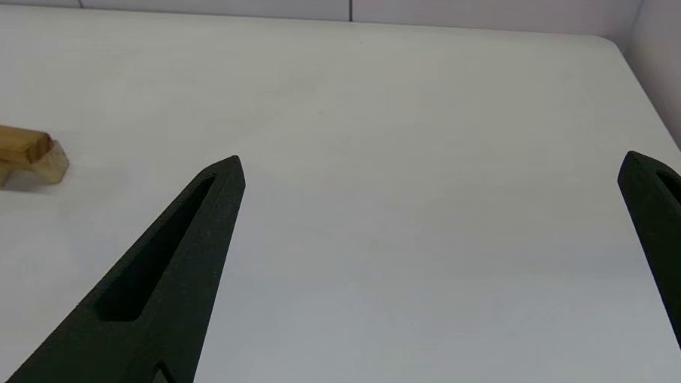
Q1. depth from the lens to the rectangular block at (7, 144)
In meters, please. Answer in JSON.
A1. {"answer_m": 0.415}

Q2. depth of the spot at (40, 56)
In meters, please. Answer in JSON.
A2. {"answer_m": 0.625}

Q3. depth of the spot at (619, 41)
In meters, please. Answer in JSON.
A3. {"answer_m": 0.603}

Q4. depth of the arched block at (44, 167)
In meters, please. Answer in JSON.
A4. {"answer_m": 0.427}

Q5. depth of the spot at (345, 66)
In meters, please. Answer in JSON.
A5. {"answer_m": 0.585}

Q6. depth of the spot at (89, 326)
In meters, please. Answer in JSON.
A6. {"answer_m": 0.077}

